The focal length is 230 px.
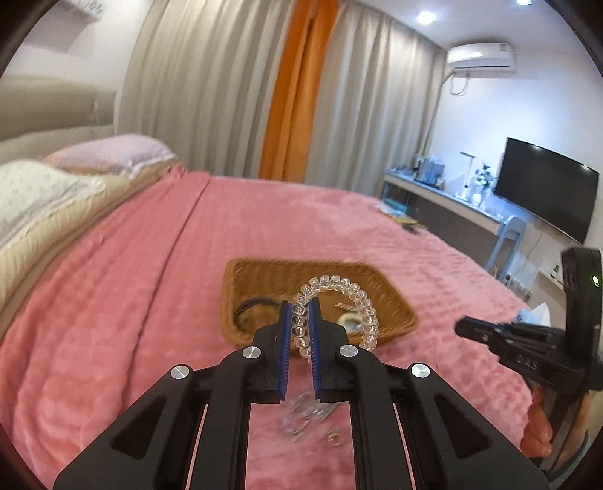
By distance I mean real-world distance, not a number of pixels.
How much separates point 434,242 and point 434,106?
2.086m

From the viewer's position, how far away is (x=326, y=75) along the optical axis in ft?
5.524

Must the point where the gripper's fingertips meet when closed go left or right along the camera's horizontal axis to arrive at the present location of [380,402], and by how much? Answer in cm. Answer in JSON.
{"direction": "right", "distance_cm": 2.2}

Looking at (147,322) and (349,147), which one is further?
(349,147)

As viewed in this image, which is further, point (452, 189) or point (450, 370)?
point (452, 189)

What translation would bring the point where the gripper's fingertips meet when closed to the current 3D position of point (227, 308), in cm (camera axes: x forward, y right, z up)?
(14.6, -9.2, -3.9)

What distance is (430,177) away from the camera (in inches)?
79.63

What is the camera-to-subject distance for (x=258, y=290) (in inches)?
15.69

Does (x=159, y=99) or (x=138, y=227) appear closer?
(x=138, y=227)

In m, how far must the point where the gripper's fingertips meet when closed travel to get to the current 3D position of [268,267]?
0.276

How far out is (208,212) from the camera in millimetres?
726

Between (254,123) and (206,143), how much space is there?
427mm

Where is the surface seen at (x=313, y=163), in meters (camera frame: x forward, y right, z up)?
(2.029, 0.115, 0.791)

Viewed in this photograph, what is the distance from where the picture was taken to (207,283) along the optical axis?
0.401 metres

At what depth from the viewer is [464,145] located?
66.44 inches

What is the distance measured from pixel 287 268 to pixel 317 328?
0.317 metres

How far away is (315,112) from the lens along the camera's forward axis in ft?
6.022

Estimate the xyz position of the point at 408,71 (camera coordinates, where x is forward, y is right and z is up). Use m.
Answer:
(1.728, 1.147, 1.905)

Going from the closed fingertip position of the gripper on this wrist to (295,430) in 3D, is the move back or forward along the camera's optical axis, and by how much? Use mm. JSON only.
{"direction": "forward", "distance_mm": 65}

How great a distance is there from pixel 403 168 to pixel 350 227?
1.625m

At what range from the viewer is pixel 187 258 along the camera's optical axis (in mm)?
456

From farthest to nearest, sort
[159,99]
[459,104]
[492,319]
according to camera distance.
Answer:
1. [459,104]
2. [159,99]
3. [492,319]

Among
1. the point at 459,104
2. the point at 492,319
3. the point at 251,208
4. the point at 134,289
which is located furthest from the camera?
the point at 459,104

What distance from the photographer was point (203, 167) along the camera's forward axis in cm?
175.2

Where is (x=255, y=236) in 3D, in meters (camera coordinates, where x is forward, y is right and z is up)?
(0.621, -0.124, 0.036)

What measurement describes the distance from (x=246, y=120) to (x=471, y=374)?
2018 mm

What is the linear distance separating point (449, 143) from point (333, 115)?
124.7 cm
